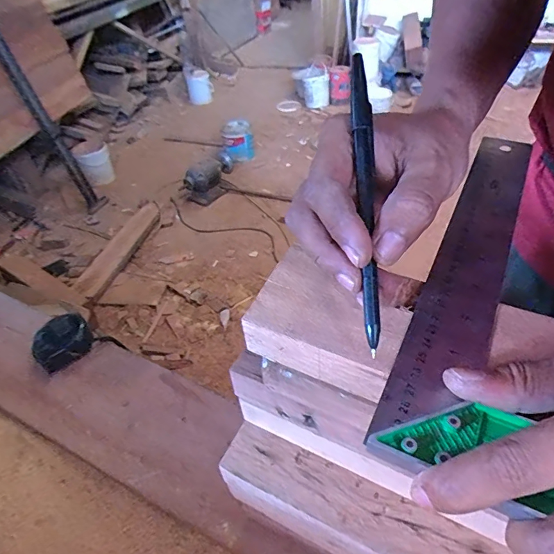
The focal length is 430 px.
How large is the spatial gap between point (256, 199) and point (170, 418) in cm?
208.7

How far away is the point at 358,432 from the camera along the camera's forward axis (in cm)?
25.7

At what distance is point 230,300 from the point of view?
1684 millimetres

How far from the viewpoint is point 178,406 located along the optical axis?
46.5 cm

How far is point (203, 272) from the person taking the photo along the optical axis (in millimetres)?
1891

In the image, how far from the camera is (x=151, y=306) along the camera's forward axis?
5.420 feet

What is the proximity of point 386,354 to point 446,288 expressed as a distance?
0.192 ft

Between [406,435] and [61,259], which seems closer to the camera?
[406,435]

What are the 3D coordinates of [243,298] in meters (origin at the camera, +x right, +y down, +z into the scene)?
(-0.132, 0.086, 1.705)

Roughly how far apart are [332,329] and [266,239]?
188.1cm

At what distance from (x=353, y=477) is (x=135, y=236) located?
1.925m

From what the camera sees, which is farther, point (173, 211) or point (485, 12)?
point (173, 211)

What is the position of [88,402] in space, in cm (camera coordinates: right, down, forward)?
(-21.0, 14.0, 47.3)

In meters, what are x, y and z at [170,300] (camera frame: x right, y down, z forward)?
(-0.423, 0.093, 1.685)

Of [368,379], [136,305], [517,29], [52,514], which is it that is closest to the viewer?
[368,379]

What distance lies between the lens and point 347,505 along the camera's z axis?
290 millimetres

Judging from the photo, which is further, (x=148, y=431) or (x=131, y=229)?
(x=131, y=229)

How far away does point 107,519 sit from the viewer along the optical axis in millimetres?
425

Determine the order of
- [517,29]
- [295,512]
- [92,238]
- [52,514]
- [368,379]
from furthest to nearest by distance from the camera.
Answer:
[92,238] > [52,514] > [517,29] > [295,512] > [368,379]

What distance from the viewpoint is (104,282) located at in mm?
1716

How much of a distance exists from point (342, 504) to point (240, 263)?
1669 mm

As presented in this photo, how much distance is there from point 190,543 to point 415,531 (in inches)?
8.92

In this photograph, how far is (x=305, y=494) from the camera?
0.972 feet
